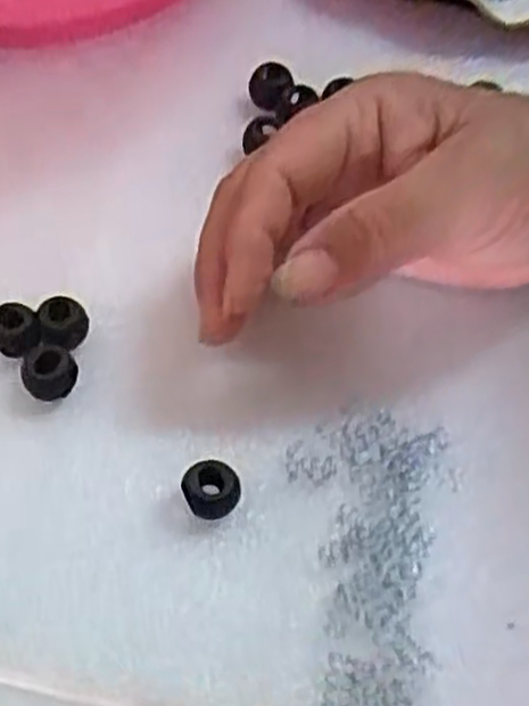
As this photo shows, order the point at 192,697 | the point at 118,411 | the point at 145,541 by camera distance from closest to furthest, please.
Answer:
the point at 192,697 → the point at 145,541 → the point at 118,411

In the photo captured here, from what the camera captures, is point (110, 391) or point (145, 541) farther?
point (110, 391)

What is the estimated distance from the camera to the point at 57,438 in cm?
27.0

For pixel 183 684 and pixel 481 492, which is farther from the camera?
pixel 481 492

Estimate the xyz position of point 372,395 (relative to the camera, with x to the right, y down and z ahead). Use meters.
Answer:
(0.036, 0.016, 0.284)

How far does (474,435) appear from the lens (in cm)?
27.4

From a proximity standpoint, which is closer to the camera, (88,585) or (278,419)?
(88,585)

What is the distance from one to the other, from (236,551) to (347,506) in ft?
0.123

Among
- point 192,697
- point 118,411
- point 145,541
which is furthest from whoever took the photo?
point 118,411

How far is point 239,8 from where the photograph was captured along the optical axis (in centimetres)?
39.9

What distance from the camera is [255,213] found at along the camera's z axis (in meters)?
0.252

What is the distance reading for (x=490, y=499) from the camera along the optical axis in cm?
25.8

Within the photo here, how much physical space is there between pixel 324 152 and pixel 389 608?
13.3 cm

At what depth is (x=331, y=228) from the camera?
24.7 cm

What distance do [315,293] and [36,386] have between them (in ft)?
0.306

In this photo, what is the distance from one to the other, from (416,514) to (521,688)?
2.31 inches

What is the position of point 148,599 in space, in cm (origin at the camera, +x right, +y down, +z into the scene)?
(-3.4, 7.3, 23.8)

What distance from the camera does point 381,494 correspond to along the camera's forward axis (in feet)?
0.847

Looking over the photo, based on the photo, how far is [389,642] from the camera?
230 mm

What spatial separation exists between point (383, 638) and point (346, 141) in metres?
0.142

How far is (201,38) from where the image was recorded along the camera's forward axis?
0.399m

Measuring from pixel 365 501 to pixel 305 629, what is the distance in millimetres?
45

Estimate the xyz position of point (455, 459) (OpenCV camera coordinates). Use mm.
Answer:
(61, 35, 267)
